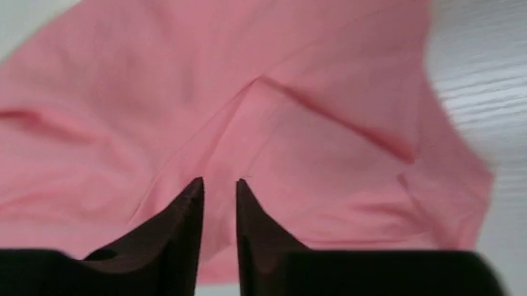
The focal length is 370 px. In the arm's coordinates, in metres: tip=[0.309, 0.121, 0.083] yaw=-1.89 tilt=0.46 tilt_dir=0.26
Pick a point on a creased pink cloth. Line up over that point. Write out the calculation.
Creased pink cloth: pixel (235, 57)
Going straight down, the gripper lands at: (255, 120)
Gap right in the image ≈ -0.011 m
Gap up in the image ≈ 0.034 m
Image right, in the arm's axes = (cos(yaw), sin(yaw)) = (cos(-1.89), sin(-1.89)) = (-0.314, -0.949)
Image up, in the arm's axes = (-sin(yaw), cos(yaw)) = (0.949, -0.314)
Move = gap right * image right + gap up * image up = -0.011 * (-0.314, -0.949) + 0.034 * (0.949, -0.314) = (0.036, 0.000) m
New position = tip + move = (0.309, 0.121) + (0.036, 0.000) = (0.345, 0.121) m
Length of the move = sqrt(0.036^2 + 0.000^2) = 0.036 m
Lined up already (within 0.02 m)? 0.036 >= 0.02, so no
